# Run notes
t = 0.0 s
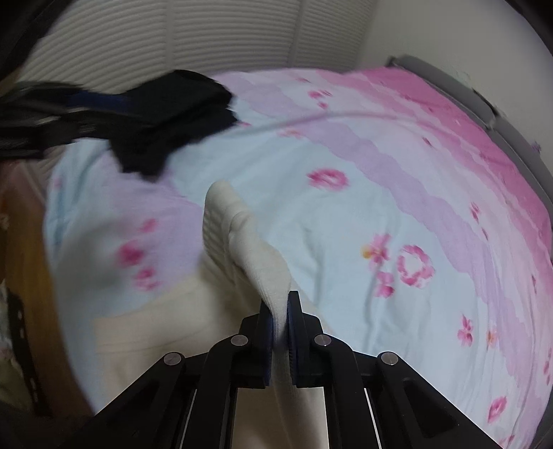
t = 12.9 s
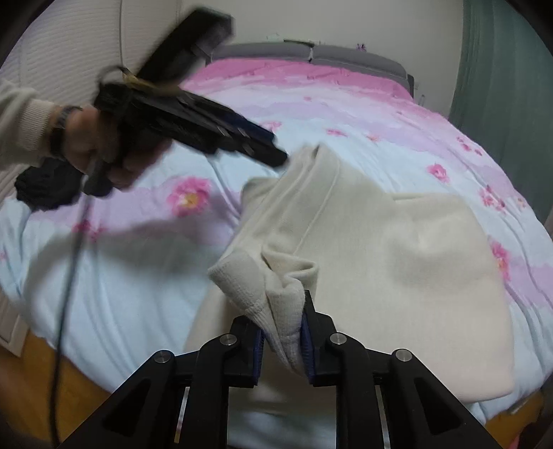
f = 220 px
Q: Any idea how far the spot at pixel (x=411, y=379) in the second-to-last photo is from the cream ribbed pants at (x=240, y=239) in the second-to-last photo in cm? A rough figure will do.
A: around 11 cm
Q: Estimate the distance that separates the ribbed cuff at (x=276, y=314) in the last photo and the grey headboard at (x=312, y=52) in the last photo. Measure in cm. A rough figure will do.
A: around 209 cm
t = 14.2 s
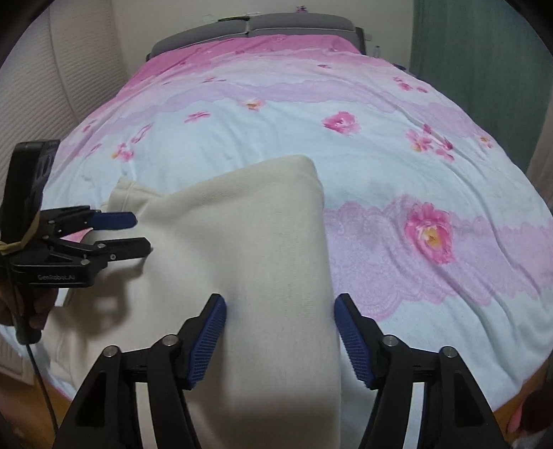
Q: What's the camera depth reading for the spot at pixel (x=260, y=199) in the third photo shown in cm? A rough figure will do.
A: around 15 cm
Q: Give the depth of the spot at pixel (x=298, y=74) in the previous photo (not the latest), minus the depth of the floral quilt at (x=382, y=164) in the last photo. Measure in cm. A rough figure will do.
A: 87 cm
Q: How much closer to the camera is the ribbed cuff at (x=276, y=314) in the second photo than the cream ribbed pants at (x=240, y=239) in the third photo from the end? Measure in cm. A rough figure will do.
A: 4 cm
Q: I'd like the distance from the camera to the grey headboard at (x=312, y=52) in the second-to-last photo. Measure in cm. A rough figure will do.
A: around 146 cm
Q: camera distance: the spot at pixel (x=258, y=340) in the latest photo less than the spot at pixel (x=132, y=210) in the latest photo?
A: yes
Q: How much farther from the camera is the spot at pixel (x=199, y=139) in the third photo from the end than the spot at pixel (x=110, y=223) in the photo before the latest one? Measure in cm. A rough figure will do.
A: 11 cm
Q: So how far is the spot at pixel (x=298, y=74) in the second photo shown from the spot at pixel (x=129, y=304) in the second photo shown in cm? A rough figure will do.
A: around 144 cm
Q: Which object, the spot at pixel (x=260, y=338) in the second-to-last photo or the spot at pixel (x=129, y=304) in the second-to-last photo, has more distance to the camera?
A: the spot at pixel (x=129, y=304) in the second-to-last photo
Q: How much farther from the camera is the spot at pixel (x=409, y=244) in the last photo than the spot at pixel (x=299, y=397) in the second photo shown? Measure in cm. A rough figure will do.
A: 8 cm
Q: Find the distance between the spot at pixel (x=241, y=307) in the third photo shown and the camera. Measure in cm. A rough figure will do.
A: around 12 cm
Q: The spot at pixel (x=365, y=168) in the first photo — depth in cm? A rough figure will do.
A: around 38 cm
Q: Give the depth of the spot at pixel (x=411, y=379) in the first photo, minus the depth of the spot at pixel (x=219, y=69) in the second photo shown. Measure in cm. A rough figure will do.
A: -118 cm
